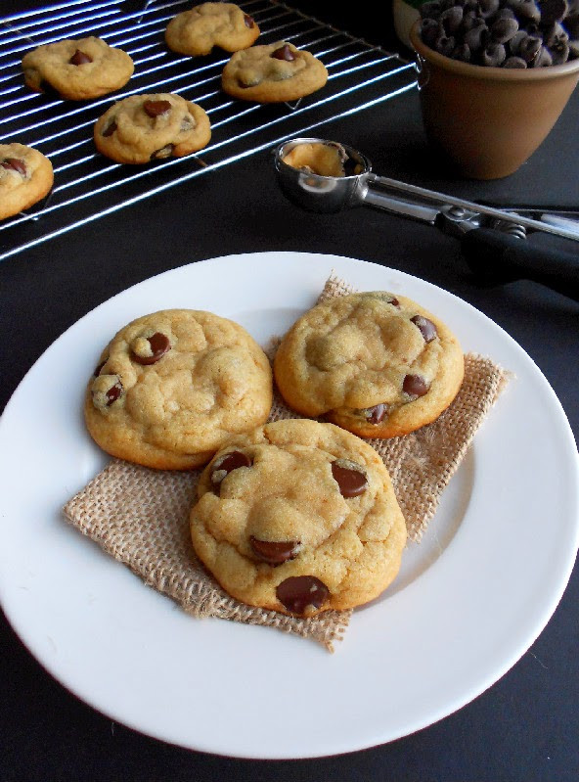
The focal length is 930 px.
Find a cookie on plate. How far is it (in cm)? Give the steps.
Location: (299, 519)
Edge pixels: (198, 493), (405, 544)
Apparent span = √((405 − 198)² + (544 − 493)²) = 213 px
True span ≈ 6.9 cm
Distance = focal length × true span / apparent span = 930 × 6.9 / 213 = 30.1 cm
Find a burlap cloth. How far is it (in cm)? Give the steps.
Location: (169, 497)
Edge pixels: (107, 552), (498, 395)
Apparent span = √((498 − 107)² + (552 − 395)²) = 421 px
True span ≈ 14.4 cm
Distance = focal length × true span / apparent span = 930 × 14.4 / 421 = 31.8 cm
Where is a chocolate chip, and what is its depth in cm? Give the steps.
Location: (301, 593)
Edge pixels: (276, 595), (329, 591)
Apparent span = √((329 − 276)² + (595 − 591)²) = 53 px
True span ≈ 1.7 cm
Distance = focal length × true span / apparent span = 930 × 1.7 / 53 = 29.8 cm
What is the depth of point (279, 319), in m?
0.381
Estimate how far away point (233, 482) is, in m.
0.307
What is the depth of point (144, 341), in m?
0.344
